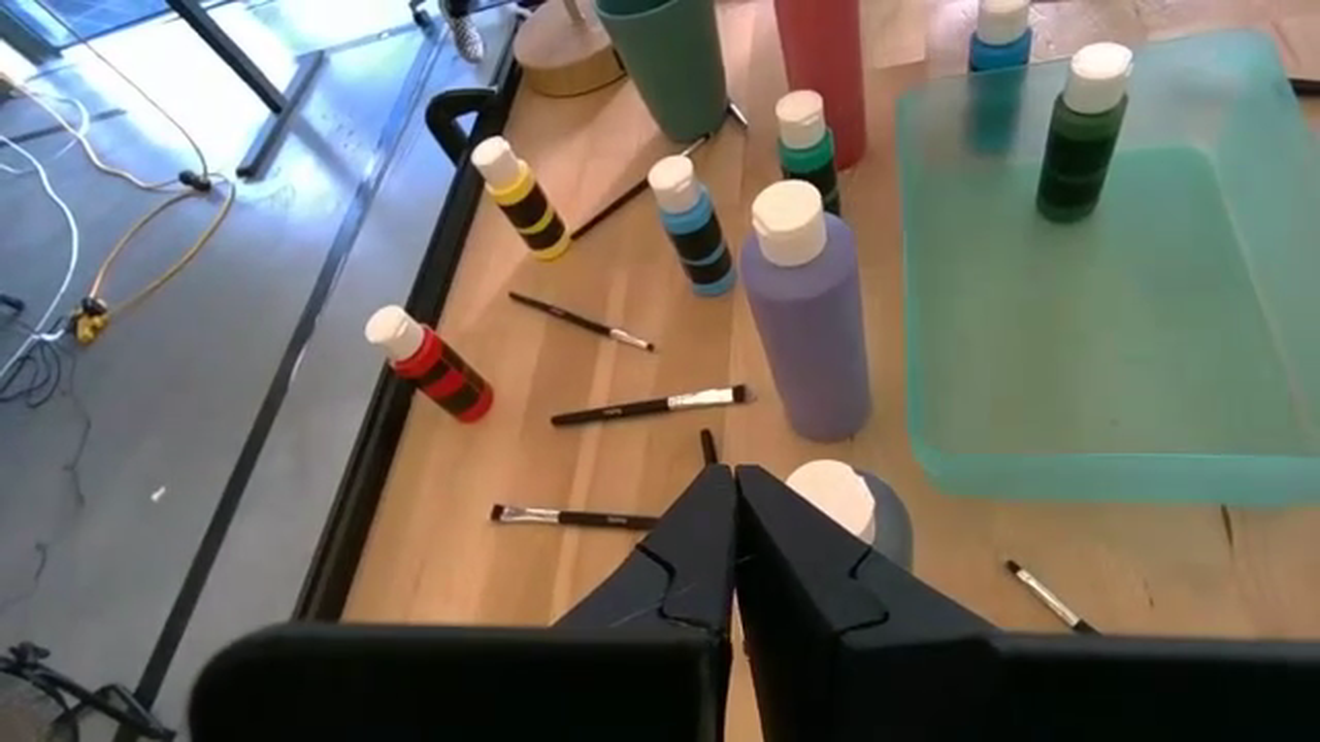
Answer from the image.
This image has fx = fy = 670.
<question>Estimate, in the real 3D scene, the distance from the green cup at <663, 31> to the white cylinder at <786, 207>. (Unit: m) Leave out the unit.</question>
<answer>0.265</answer>
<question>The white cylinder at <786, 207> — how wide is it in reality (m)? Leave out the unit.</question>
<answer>0.026</answer>
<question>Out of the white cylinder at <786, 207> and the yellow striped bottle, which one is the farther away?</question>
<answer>yellow striped bottle</answer>
